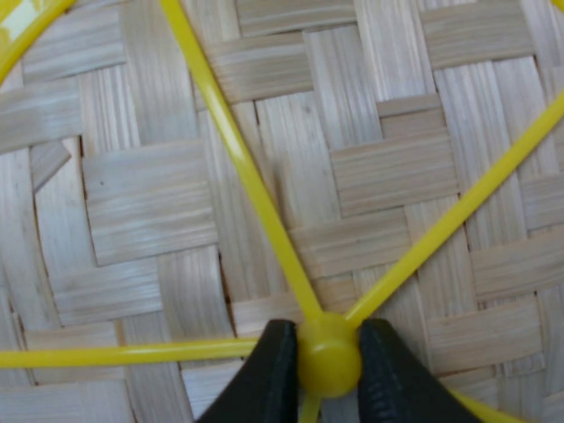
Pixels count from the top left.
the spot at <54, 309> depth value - 0.116 metres
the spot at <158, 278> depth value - 0.114 metres
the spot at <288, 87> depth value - 0.115 metres
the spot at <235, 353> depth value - 0.116 metres
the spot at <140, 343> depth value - 0.116 metres
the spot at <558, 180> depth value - 0.117 metres
